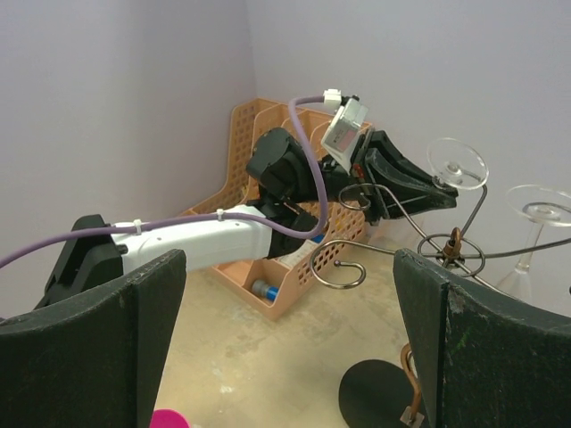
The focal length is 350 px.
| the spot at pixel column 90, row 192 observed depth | 0.657 meters |
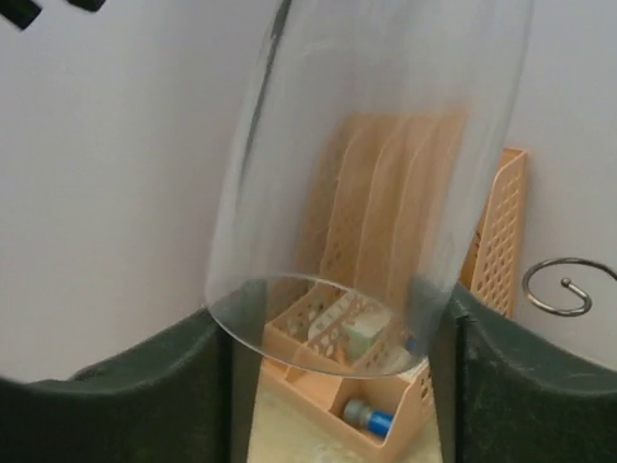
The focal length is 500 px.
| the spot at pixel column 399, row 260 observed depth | 0.115 meters |
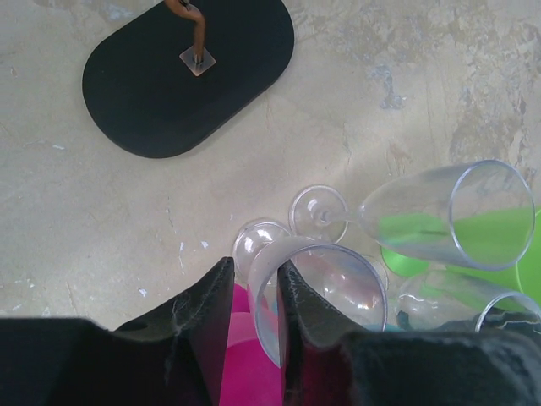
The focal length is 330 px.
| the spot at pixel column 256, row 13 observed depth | 0.327 meters |
